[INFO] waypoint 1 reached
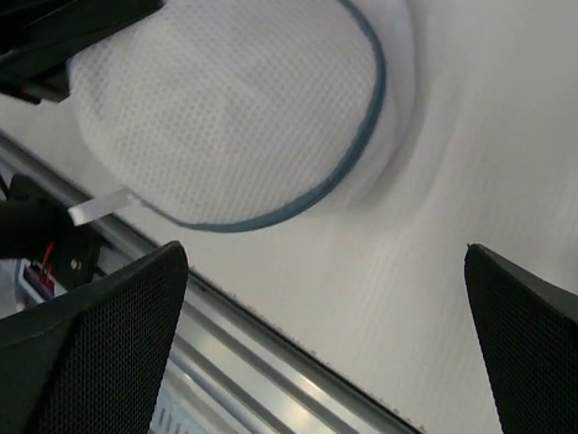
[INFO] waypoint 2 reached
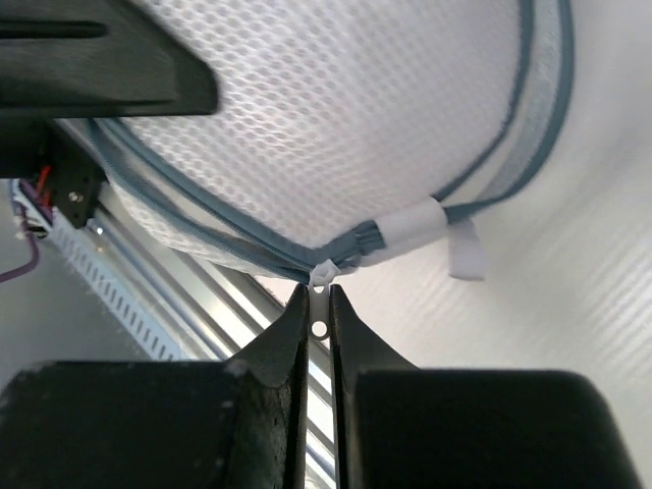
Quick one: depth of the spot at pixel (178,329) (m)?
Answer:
0.340
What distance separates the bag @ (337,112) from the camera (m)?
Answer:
0.133
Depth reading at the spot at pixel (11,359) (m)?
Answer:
0.516
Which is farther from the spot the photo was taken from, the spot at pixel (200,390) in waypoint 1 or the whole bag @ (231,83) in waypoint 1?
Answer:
spot at pixel (200,390) in waypoint 1
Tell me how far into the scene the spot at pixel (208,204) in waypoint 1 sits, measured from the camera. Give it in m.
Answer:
0.254
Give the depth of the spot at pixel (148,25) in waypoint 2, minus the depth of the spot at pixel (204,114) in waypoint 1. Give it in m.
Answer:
-0.128
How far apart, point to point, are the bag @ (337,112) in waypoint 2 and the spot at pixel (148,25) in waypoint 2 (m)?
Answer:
0.062
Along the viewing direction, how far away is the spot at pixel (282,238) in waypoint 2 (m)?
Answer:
0.145
